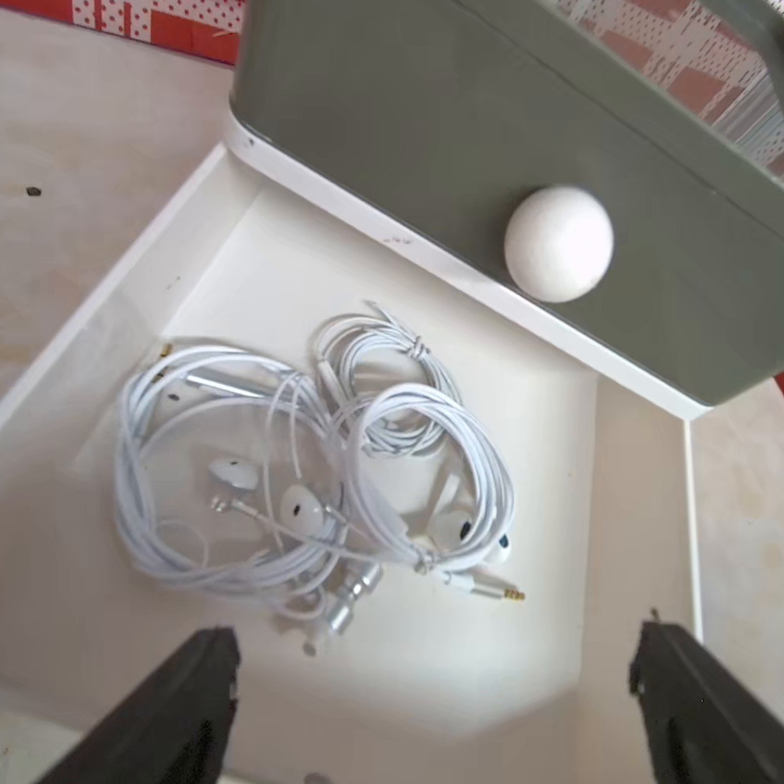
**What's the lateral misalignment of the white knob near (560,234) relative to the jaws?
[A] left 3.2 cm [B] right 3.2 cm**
B

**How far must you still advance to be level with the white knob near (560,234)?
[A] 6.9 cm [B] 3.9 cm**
A

